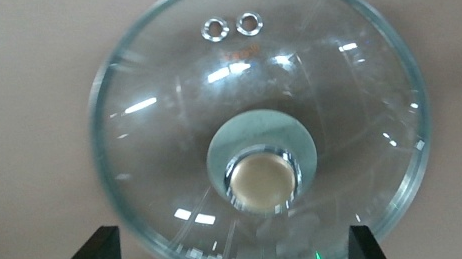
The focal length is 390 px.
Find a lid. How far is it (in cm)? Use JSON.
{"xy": [257, 74], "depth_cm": 26.2}
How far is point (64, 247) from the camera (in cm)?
29.2
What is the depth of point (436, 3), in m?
0.254
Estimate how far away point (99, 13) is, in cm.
24.8
